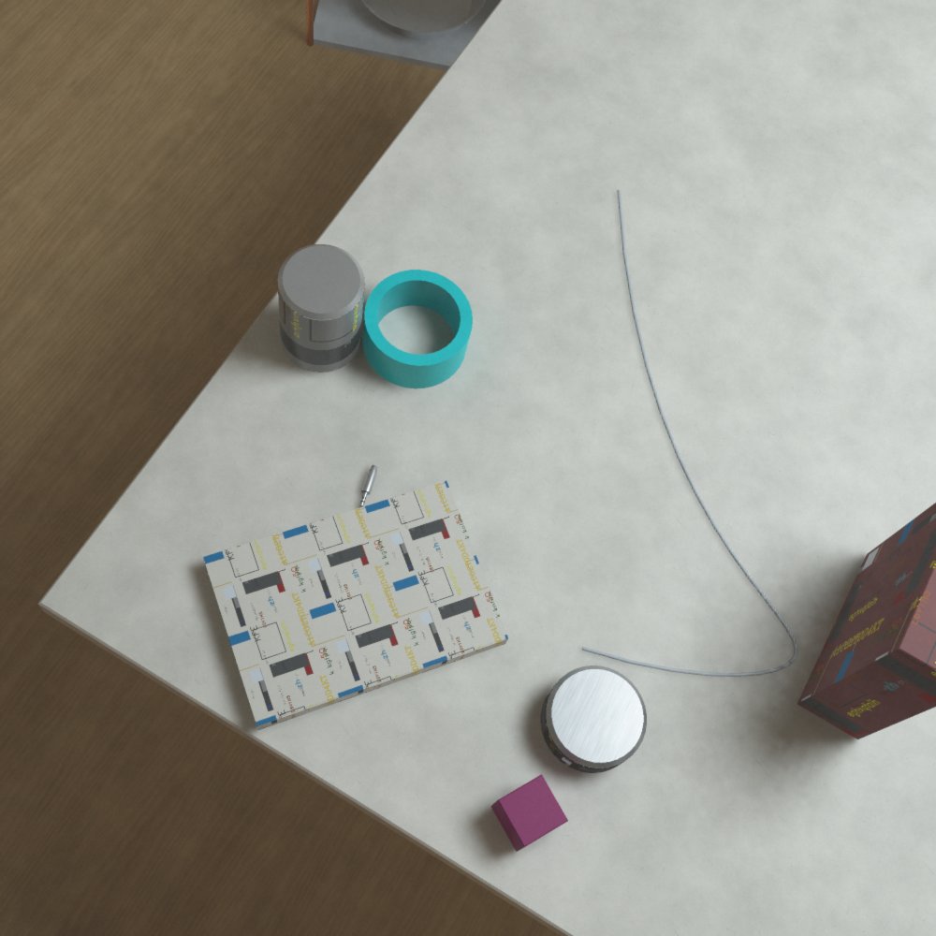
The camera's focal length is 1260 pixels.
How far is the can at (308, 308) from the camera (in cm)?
107.8
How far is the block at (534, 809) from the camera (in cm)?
100.4
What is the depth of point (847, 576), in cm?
115.2
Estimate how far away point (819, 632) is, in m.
1.129
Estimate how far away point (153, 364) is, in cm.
193.7
